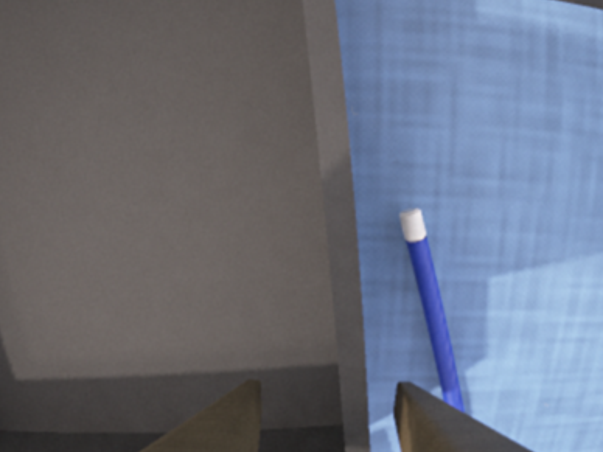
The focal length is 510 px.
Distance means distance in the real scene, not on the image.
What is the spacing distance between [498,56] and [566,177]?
2.06 inches

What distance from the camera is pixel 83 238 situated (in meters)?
0.18

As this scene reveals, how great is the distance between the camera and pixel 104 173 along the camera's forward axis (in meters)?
0.18

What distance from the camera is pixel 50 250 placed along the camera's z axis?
18.7 centimetres

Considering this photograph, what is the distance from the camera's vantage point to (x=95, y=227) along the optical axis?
0.604 ft

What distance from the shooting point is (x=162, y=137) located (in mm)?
176

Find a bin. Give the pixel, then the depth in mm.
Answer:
(59, 179), 181 mm

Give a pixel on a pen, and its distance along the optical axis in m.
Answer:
(431, 305), 0.180 m

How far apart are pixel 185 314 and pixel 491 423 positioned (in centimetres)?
13.9

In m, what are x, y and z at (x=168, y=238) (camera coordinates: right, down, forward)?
(-0.049, 0.004, 0.184)

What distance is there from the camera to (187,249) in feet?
0.60

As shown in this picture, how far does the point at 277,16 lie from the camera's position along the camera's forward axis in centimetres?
16.5

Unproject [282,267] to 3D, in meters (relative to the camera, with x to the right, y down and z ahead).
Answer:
(-0.007, 0.015, 0.185)

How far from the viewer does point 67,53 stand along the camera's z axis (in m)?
0.17
